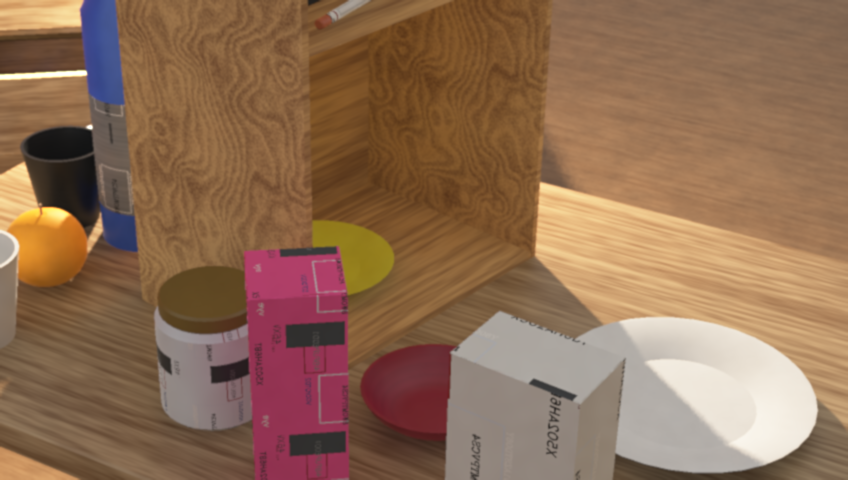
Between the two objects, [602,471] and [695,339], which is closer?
[602,471]

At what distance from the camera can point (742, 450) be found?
43.77 inches

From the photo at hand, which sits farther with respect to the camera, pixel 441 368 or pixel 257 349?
pixel 441 368

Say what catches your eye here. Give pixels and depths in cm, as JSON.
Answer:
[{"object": "cup", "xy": [64, 176], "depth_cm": 137.1}, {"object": "plate", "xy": [704, 395], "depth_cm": 118.5}]

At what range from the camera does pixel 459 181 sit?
1409 mm

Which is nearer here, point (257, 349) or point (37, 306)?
point (257, 349)

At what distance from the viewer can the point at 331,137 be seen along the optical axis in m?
1.429

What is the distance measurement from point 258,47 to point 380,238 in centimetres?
34.5

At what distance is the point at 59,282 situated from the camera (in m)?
1.301

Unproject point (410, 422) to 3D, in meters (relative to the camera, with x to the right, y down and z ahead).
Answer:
(-0.011, 0.146, 1.145)

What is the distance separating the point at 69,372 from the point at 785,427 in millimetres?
591

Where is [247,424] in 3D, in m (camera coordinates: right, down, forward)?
(-0.142, 0.148, 1.145)

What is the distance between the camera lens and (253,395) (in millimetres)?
995

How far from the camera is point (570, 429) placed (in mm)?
910

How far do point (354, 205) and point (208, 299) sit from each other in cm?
37.1

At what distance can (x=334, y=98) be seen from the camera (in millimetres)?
1412

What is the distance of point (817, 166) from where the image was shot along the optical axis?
2962 millimetres

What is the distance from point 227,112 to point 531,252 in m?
0.384
